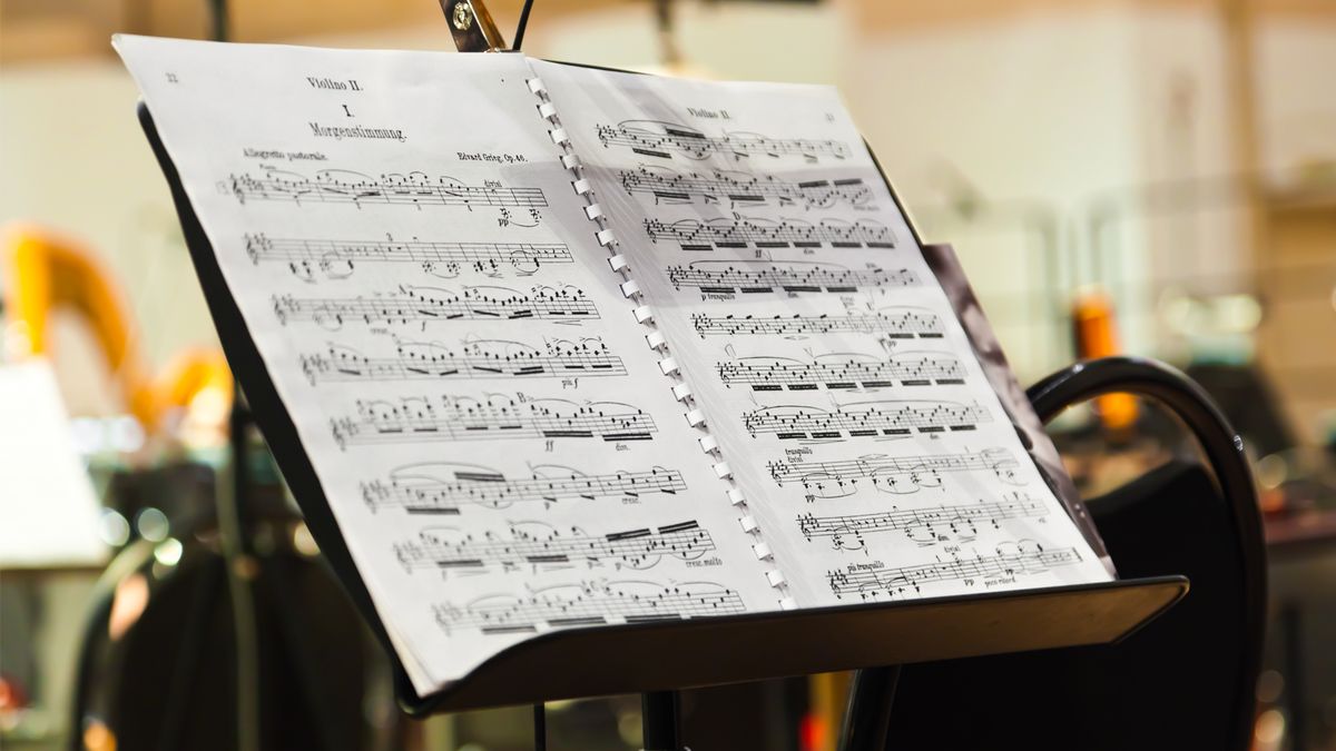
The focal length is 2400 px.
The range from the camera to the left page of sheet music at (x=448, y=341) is 969 mm.
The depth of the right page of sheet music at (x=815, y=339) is 1070 mm.
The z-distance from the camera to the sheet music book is 1012 mm.
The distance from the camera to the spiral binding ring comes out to 1026 mm.
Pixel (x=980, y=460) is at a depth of 1075 mm.
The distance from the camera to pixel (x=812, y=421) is 1042 mm.
